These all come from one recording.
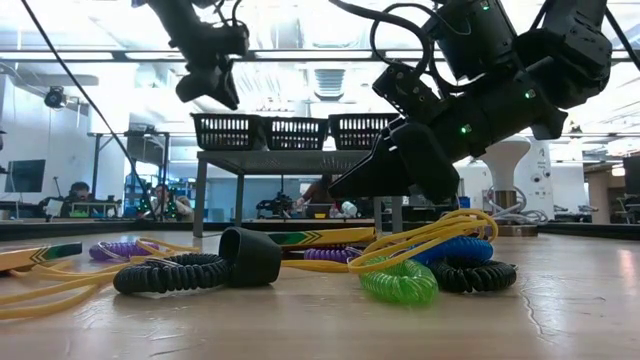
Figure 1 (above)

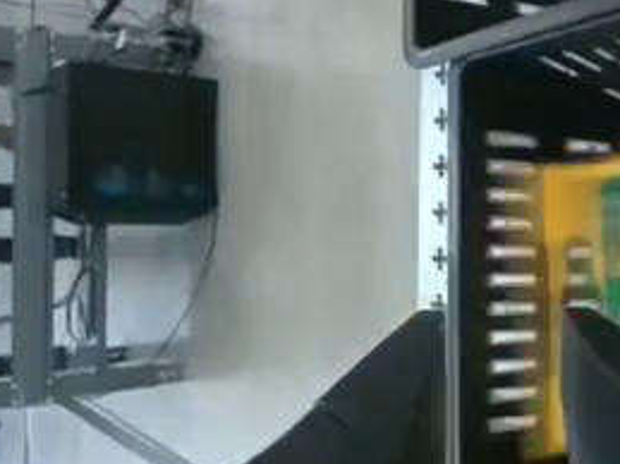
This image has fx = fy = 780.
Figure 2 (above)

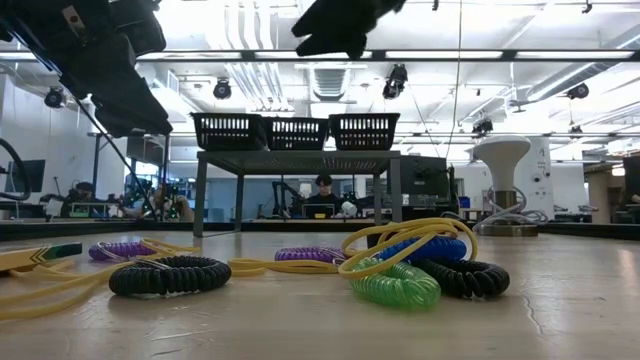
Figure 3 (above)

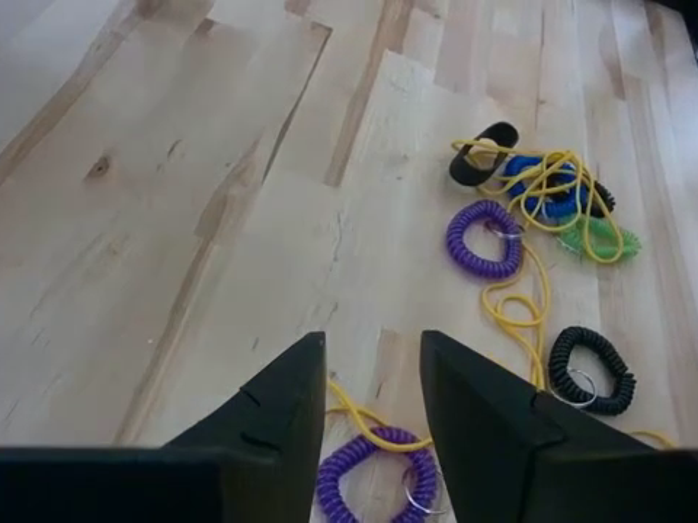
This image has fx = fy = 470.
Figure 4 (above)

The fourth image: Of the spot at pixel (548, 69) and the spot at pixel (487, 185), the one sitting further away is the spot at pixel (548, 69).
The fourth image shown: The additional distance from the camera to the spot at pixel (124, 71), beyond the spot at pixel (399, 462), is 0.1 m.
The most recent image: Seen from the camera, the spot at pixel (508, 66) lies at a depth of 0.4 m.
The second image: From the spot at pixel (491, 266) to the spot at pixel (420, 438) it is 0.1 m.
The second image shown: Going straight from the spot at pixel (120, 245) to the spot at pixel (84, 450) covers 1.0 m.
